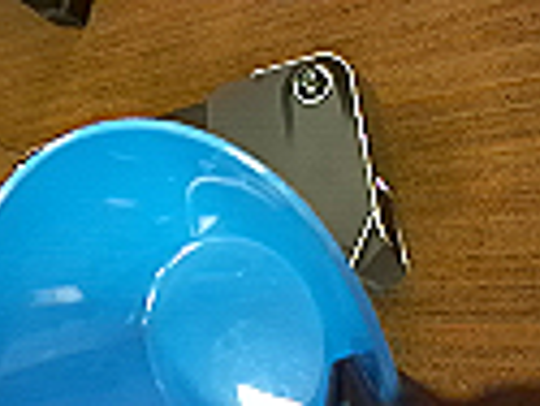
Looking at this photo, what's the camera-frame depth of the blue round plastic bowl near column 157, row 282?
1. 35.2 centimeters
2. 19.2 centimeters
2
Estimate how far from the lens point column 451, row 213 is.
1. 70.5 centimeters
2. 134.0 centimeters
1
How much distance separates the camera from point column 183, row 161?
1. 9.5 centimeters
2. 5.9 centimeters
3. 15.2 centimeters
3
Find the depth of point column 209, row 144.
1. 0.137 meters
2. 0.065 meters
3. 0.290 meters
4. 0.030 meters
1
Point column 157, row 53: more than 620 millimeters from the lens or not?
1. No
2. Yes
2
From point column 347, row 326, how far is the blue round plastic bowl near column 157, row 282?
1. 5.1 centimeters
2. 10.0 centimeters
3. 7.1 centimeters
2
